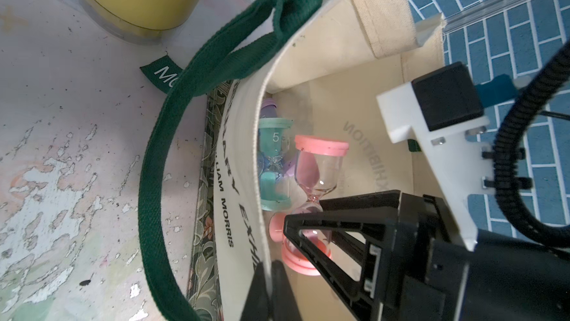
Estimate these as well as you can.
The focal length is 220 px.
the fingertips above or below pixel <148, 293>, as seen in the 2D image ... above
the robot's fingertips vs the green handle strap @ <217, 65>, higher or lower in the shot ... lower
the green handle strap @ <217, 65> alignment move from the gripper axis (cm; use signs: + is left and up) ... [3.0, 6.6]
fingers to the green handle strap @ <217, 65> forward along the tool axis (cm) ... 5.9
